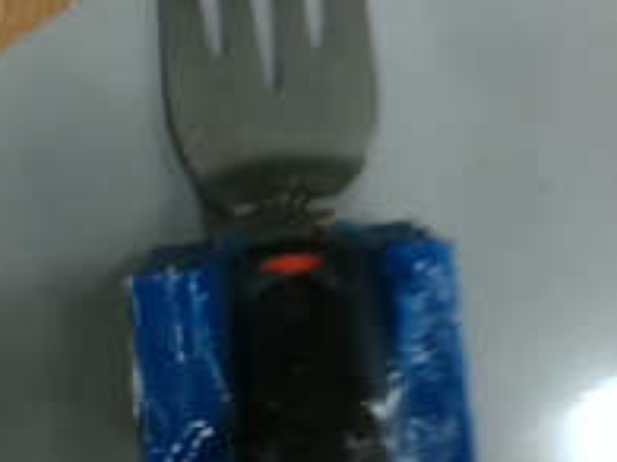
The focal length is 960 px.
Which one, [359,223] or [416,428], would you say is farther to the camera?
[359,223]

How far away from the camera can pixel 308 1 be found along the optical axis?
0.200 metres

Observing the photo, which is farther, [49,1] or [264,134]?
[49,1]

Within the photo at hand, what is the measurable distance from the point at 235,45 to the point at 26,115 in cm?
4.4

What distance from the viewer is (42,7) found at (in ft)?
1.477

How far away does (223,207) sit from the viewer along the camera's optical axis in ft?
0.608

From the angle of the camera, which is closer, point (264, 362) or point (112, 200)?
point (264, 362)

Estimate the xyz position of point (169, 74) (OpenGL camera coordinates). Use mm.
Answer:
(-28, 32, -195)

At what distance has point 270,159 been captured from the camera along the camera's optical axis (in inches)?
7.33

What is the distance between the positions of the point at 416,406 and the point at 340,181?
0.192 feet

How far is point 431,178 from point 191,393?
0.076 m

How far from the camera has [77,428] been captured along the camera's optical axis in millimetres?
181

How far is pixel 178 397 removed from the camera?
0.454ft

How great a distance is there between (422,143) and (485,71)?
2.1cm

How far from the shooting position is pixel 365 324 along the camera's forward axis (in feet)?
0.472

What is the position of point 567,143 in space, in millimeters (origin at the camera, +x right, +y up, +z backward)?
(52, 18, -195)

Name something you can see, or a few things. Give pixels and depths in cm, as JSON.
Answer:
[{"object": "fork", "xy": [273, 36], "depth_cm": 19.8}]

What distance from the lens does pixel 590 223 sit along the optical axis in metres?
0.191
